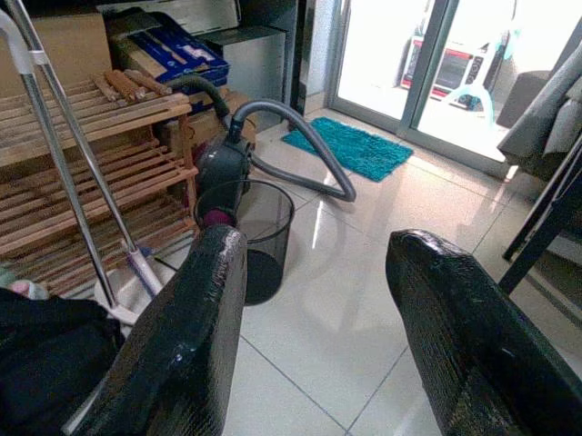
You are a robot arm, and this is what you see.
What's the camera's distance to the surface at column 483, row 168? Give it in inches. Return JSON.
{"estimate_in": 59.6}
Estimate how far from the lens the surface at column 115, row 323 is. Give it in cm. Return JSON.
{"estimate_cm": 84.7}
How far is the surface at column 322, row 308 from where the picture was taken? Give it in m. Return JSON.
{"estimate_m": 0.989}
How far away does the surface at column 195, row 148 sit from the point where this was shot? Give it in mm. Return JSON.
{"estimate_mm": 1182}
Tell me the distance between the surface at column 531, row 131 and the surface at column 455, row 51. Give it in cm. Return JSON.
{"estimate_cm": 46.6}
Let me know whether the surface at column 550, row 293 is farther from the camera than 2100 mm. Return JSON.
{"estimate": false}
